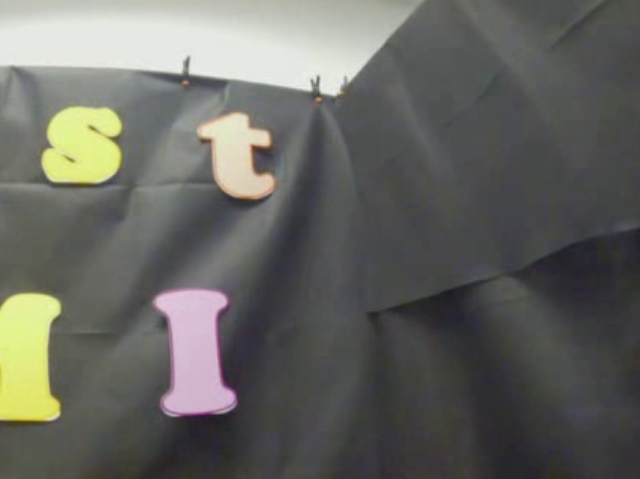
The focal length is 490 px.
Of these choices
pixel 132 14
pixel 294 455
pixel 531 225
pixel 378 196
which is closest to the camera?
pixel 531 225

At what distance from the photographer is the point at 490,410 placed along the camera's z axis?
0.79m

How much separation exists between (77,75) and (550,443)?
4.836 feet

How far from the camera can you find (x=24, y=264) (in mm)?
892

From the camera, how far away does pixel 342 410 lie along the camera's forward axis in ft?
3.40

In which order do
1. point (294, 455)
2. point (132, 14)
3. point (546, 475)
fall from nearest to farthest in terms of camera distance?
point (546, 475) → point (294, 455) → point (132, 14)

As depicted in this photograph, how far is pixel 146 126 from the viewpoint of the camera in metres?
1.19

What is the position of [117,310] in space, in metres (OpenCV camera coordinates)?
(-0.426, 0.168, 0.942)

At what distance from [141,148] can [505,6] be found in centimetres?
96.1

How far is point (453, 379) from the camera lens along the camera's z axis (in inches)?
35.08

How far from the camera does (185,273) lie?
1.05m

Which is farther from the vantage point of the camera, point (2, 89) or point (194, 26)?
point (194, 26)

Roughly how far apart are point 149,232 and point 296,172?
435 mm

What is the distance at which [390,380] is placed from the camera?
104.9 centimetres

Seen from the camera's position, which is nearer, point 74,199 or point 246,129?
point 74,199

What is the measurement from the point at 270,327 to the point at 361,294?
24.8 centimetres

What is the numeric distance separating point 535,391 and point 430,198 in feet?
1.65

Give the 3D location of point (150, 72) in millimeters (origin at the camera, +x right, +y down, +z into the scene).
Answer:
(-457, -578, 1290)

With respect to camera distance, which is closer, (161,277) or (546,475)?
(546,475)

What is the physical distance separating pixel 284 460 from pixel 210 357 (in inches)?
12.47

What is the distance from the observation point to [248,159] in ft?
4.10

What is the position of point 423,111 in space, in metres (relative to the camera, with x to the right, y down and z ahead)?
(0.258, -0.339, 1.085)

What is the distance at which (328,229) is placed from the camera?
124.0cm
